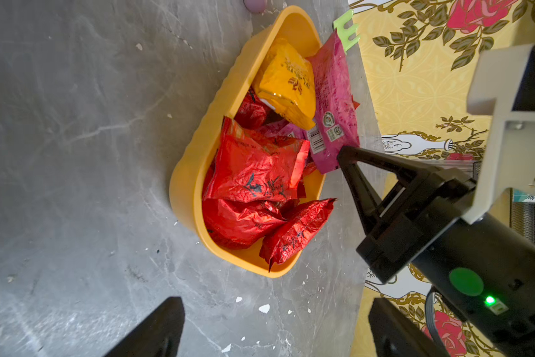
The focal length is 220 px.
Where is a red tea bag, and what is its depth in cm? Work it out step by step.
Position in the image: (307, 219)
Edges: (266, 262), (324, 199)
Apparent span = √((324 − 266)² + (262 − 199)²) = 86 px
Real span ≈ 8.2 cm
Depth = focal length × real span ÷ apparent span = 220 × 8.2 ÷ 86 = 21.0 cm
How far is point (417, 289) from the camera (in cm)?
72.8
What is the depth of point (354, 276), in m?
0.652
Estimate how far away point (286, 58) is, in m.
0.190
